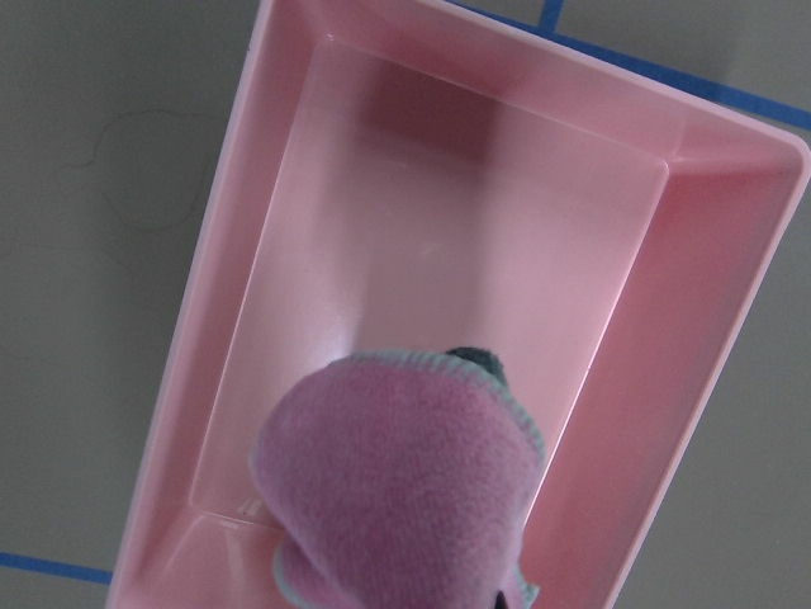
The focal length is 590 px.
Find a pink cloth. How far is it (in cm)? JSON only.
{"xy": [399, 487], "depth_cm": 16.9}
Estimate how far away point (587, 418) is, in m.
0.371
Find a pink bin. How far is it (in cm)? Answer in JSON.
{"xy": [710, 319], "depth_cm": 28.9}
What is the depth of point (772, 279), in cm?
37.5
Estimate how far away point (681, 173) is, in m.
0.343
